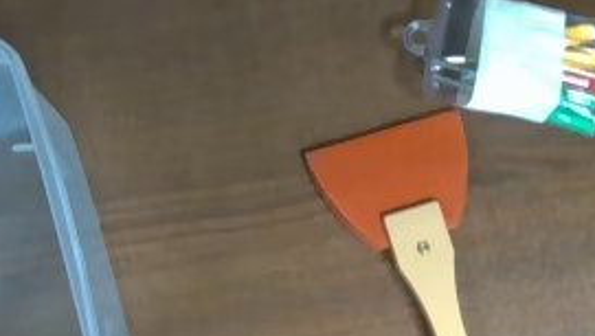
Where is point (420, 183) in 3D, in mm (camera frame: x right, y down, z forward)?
(75, 10, 430)

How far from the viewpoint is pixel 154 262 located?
17.10 inches

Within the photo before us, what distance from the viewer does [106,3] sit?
18.84 inches

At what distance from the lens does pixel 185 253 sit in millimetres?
434

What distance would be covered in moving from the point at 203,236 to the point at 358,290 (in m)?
0.10

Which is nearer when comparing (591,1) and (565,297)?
(565,297)

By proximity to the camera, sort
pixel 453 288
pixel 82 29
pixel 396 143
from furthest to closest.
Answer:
pixel 82 29, pixel 396 143, pixel 453 288

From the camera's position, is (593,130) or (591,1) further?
(591,1)

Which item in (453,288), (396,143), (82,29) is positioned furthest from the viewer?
(82,29)

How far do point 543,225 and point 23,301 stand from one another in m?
0.32

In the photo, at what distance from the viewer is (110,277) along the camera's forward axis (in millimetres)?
428

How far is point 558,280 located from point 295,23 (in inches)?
9.06

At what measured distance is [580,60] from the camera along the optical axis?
1.391 ft

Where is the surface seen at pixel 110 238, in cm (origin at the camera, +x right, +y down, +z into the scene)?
(-11.3, 4.3, 43.9)

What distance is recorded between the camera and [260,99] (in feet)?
1.50

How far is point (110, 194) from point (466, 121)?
0.22m

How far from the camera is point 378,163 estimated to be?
1.427 ft

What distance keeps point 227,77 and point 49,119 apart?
11.8 cm

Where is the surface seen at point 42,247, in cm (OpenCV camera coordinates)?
(-15.4, 4.9, 44.0)

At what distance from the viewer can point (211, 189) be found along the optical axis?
0.44 metres

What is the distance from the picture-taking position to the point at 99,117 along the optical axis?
0.46 m

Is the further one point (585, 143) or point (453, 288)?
point (585, 143)

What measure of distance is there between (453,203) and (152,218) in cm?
18.3
